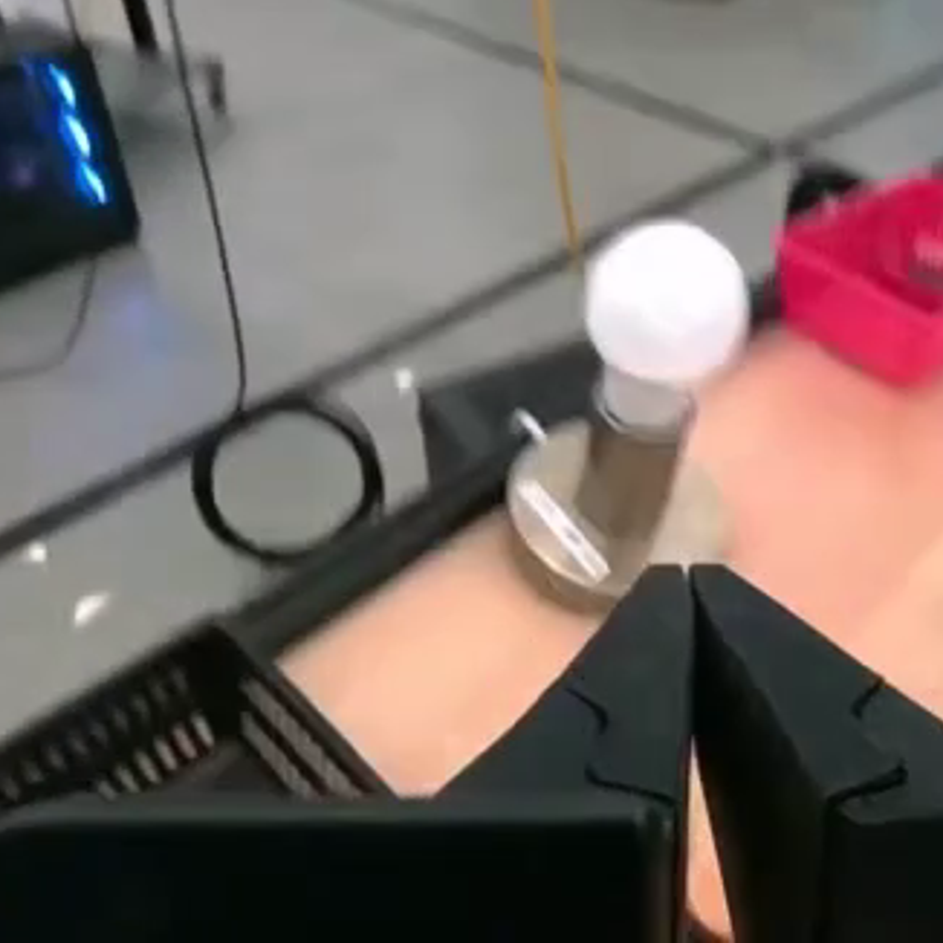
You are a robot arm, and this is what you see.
Input: Where should a robot be, left or right of the white bulb, to push it away from the side edge of the picture it's nearest?
Output: right
Input: Is the strip of image to the left of the black tray at 195,721 wider than the strip to its right?
Output: no
Input: If the white bulb slid sideways at a constant speed, which way, right or left, would get it out of the photo sooner?
Output: right
